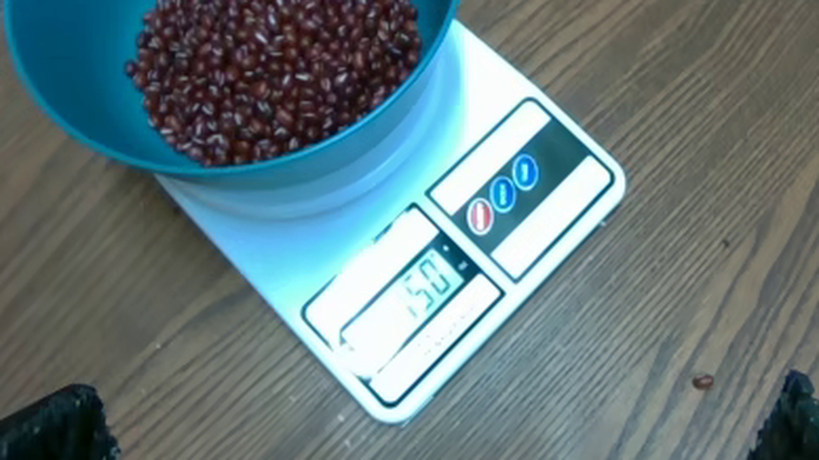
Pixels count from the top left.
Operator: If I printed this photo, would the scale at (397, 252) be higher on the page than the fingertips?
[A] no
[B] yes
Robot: [B] yes
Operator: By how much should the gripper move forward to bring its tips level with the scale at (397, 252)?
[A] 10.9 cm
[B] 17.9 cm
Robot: [B] 17.9 cm
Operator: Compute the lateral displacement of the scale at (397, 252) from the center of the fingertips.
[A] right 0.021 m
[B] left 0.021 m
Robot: [B] left 0.021 m
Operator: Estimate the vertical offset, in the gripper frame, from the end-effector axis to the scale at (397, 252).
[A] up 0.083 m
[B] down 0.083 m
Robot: [B] down 0.083 m
